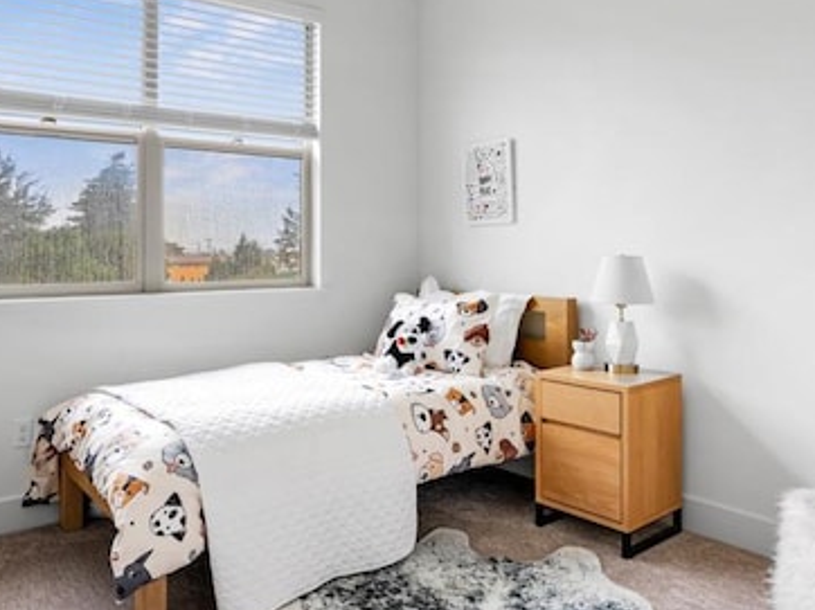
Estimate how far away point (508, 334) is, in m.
3.189
